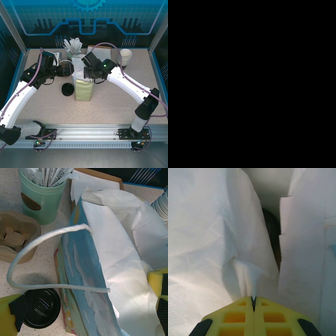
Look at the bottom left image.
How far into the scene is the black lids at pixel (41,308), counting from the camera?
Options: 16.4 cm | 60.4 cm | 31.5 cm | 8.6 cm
31.5 cm
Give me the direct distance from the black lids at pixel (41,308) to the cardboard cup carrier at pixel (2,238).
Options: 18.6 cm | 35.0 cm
18.6 cm
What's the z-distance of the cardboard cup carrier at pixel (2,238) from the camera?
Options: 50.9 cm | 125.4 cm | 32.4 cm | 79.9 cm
32.4 cm
